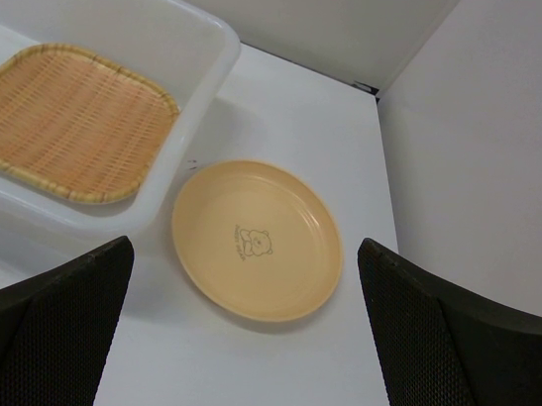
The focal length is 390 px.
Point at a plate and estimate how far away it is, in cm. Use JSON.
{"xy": [258, 243], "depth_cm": 43.8}
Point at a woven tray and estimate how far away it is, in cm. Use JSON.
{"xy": [62, 119], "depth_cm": 42.5}
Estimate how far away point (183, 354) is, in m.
0.347
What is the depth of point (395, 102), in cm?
71.7
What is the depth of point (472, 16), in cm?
57.4
